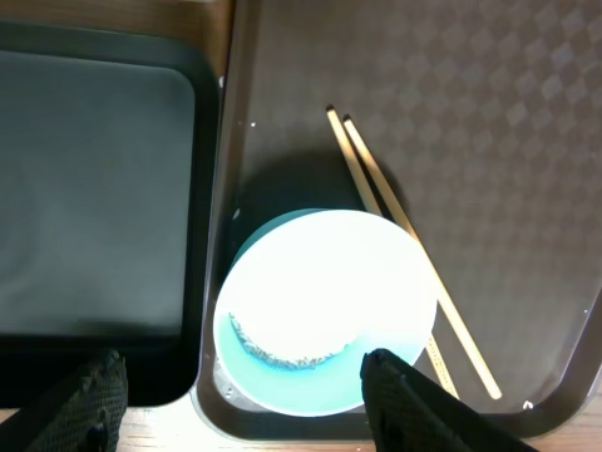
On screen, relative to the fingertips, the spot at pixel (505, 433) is lower.
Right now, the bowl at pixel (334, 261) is 16.3 cm from the gripper tips.
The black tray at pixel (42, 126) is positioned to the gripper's left.
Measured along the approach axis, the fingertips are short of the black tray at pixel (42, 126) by 13.8 cm.
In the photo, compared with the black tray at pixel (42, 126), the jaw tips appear lower.
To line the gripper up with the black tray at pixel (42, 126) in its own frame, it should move 10.2 cm to the left and 2.7 cm up.
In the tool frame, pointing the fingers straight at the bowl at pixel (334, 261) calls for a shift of 5.7 cm to the right and 5.6 cm down.
